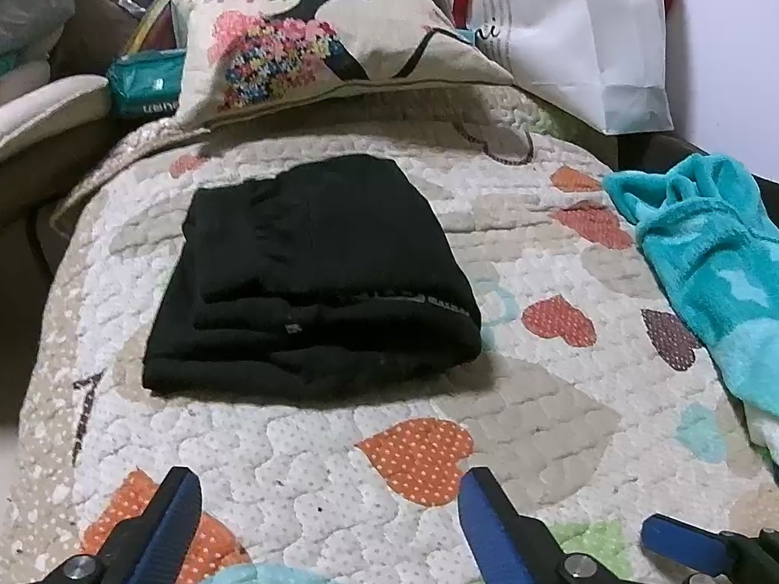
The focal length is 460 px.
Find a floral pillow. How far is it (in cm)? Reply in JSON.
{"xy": [325, 32], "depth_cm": 40.4}
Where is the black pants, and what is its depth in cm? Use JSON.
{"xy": [310, 284], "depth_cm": 23.1}
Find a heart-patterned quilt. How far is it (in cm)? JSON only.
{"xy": [481, 417], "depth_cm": 25.5}
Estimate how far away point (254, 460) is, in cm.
22.1
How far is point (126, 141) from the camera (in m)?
0.469
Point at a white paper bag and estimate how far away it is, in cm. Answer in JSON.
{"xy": [570, 10], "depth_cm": 42.9}
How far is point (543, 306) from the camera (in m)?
0.332
